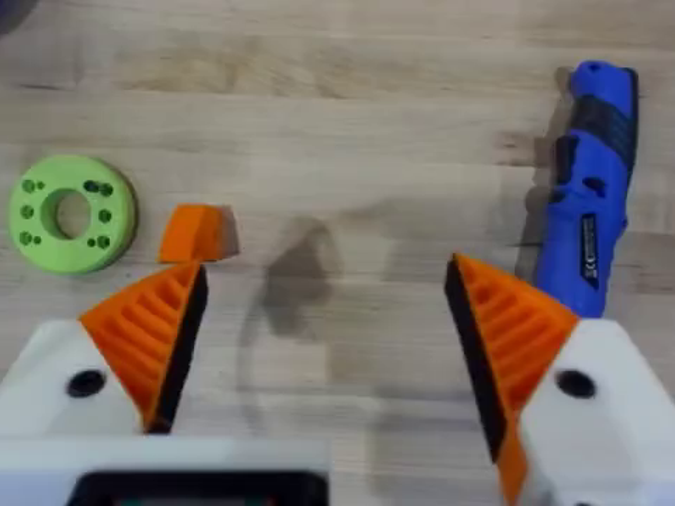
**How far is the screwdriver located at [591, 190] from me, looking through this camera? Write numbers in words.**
Thirty-five centimetres

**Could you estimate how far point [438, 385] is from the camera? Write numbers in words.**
Thirty-nine centimetres

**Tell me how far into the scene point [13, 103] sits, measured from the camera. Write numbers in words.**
Thirty-nine centimetres

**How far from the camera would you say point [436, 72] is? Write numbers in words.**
Thirty-nine centimetres

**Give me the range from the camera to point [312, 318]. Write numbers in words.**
Thirty-nine centimetres

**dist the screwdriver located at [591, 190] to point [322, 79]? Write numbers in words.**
Twenty-one centimetres

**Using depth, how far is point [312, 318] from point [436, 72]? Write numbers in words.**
Twenty-one centimetres

